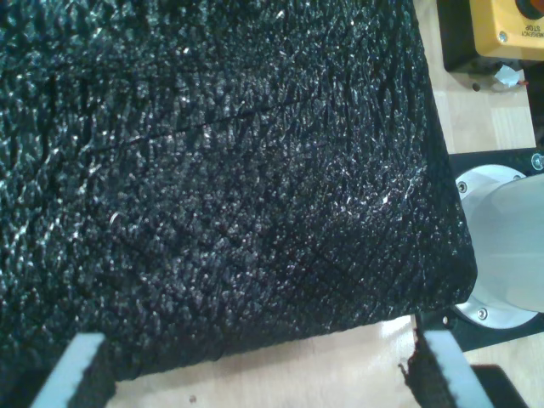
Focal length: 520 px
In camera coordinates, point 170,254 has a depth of 223 mm.
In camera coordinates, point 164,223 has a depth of 224 mm.
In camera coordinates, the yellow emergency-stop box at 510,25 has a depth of 363 mm.
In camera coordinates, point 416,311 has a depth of 269 mm.
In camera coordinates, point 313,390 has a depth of 344 mm.
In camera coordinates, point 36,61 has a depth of 225 mm.
